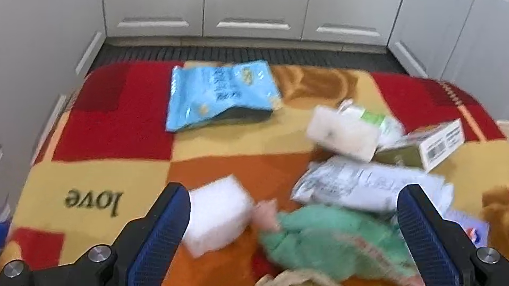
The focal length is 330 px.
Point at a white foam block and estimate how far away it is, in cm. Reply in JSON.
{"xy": [222, 205], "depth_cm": 22.7}
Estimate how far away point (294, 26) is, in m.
1.466
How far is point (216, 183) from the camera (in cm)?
24.3
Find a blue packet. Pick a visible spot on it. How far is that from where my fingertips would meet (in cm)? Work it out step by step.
Where the fingertips would meet: pixel (292, 194), depth: about 13.1 cm
Blue packet: pixel (243, 90), depth: about 33.8 cm
Ahead = object depth - fingertip depth = 33.8 - 13.1 = 20.7 cm
Right of the fingertips: about -5.2 cm
Down from the fingertips: about -5.4 cm
Straight-line distance = sqrt(ahead^2 + right^2 + down^2) = sqrt(20.7^2 + (-5.2)^2 + (-5.4)^2) = 22.0 cm
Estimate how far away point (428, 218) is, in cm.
9.1
